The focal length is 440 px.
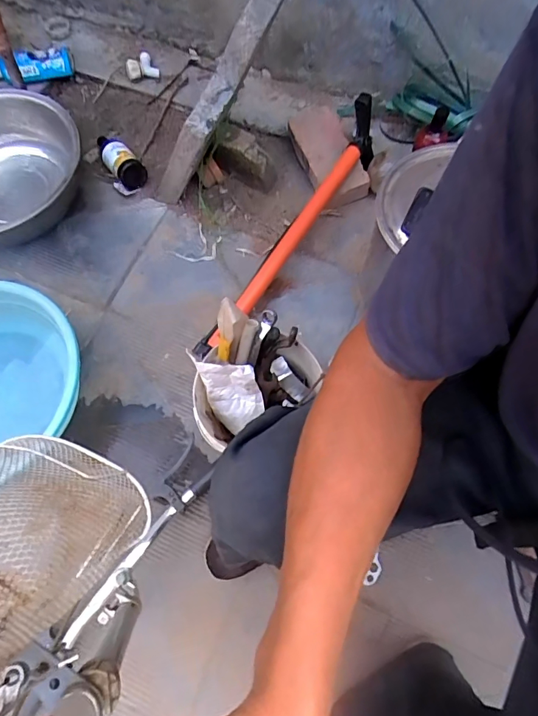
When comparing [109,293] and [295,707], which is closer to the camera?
[295,707]

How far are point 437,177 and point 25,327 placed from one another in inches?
31.27

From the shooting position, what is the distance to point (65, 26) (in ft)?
3.727

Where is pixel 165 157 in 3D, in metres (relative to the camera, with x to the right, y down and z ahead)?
(-0.253, -0.494, 1.087)

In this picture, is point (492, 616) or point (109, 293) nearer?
point (492, 616)

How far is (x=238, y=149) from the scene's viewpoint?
0.937 metres

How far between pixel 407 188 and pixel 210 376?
1.411 feet

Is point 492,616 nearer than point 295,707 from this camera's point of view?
No

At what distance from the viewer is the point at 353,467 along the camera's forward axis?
0.969 ft

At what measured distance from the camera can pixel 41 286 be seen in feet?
3.166

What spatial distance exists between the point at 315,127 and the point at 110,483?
37.00 inches

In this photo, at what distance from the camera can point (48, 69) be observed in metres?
1.076

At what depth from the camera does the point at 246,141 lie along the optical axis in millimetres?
939

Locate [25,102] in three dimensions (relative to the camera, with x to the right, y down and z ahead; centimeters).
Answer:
(-52.4, -55.0, 95.1)

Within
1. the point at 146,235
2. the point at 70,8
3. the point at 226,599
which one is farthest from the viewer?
the point at 70,8

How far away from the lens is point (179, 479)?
841 mm

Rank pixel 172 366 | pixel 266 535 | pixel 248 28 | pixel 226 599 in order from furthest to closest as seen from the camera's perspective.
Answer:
pixel 172 366, pixel 226 599, pixel 248 28, pixel 266 535

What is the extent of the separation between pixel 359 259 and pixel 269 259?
0.194 metres

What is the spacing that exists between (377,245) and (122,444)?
61.0 centimetres

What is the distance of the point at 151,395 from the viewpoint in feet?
2.942

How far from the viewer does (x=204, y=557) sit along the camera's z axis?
2.561ft

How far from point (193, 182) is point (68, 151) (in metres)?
0.315

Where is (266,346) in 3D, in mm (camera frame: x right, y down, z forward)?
(-4, -19, 720)
